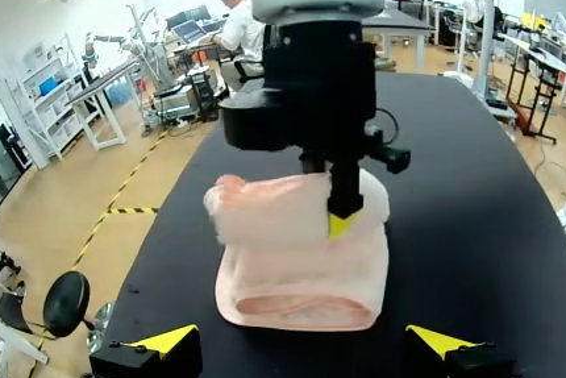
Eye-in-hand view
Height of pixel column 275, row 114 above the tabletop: 8 in
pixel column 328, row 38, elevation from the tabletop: 10 in
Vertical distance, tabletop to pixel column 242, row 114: 8 in
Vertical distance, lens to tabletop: 11 in
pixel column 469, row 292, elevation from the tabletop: 0 in
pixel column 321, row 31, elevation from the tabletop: 10 in
